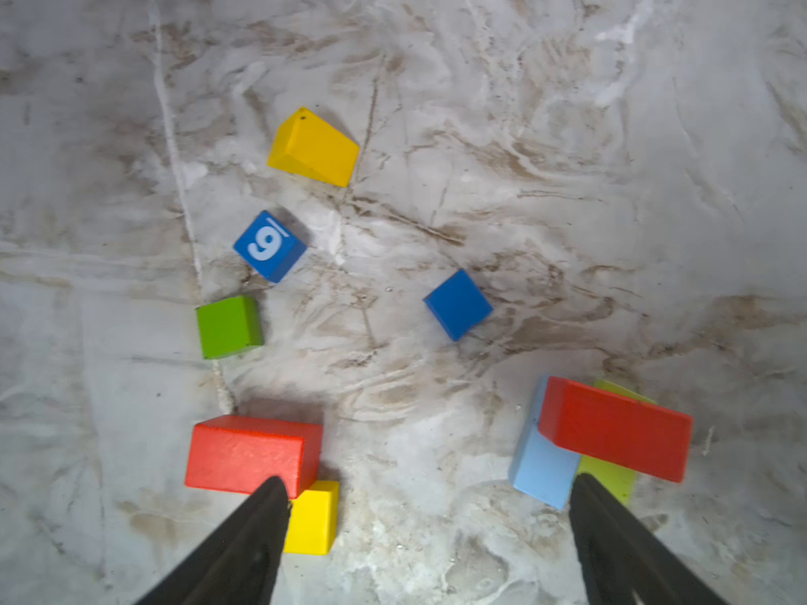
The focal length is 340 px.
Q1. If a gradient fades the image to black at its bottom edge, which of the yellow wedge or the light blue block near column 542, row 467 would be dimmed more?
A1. The light blue block.

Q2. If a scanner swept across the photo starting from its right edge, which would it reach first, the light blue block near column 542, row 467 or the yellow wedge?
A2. The light blue block.

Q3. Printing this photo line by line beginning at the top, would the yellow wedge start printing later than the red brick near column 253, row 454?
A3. No.

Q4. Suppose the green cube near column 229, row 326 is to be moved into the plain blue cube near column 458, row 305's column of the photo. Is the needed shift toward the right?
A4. Yes.

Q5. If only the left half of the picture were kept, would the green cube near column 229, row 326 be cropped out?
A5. No.

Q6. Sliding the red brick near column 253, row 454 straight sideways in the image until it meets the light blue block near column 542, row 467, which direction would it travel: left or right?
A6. Right.

